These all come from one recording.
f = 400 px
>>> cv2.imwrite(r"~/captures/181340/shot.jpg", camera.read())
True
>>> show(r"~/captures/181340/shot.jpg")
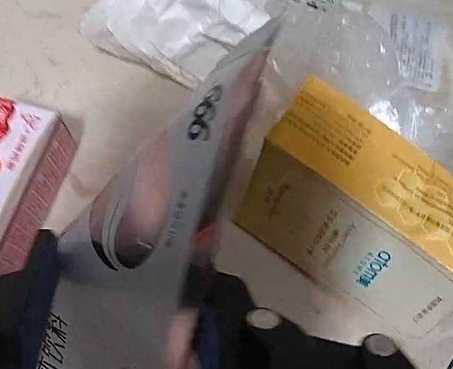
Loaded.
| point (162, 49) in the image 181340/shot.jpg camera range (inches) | 7.3 |
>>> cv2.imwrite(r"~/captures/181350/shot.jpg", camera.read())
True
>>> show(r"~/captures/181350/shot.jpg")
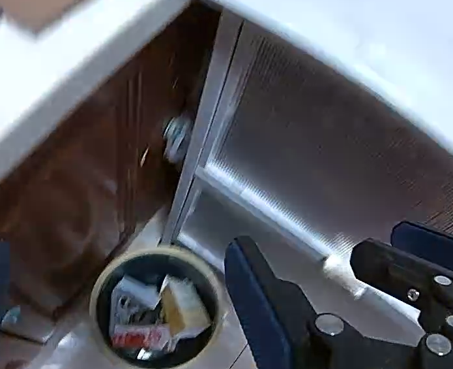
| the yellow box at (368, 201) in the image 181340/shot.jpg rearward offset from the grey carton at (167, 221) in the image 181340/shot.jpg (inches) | 2.1 |
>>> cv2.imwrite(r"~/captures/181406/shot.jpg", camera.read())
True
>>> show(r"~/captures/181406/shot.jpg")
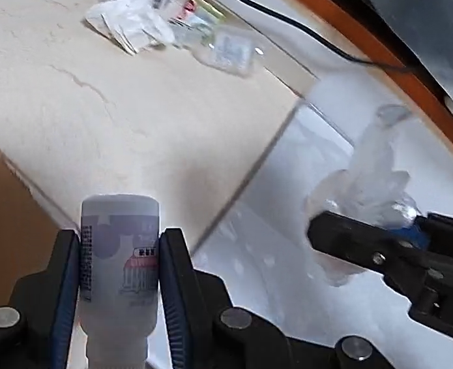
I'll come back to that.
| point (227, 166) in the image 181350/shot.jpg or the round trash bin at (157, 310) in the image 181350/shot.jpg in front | point (227, 166) in the image 181350/shot.jpg |
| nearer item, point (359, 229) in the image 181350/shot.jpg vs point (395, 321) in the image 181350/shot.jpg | point (359, 229) in the image 181350/shot.jpg |
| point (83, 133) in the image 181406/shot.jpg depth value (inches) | 15.2 |
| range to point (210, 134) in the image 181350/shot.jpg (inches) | 20.3 |
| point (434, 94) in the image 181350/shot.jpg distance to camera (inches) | 12.3 |
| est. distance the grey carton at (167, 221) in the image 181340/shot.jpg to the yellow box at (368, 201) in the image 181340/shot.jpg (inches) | 3.3 |
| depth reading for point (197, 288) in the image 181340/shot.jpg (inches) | 3.6 |
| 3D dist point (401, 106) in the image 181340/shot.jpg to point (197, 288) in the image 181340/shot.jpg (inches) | 5.2 |
